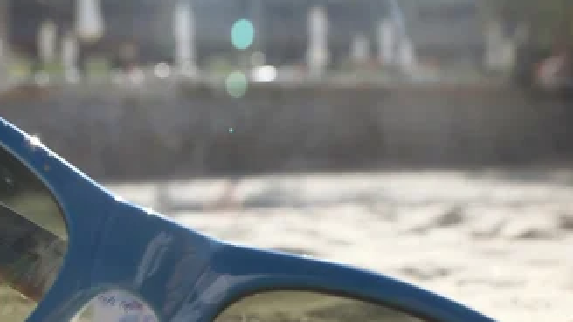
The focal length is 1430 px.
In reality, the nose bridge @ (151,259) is 15 mm wide.
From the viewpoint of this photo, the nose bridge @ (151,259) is 199 mm away.
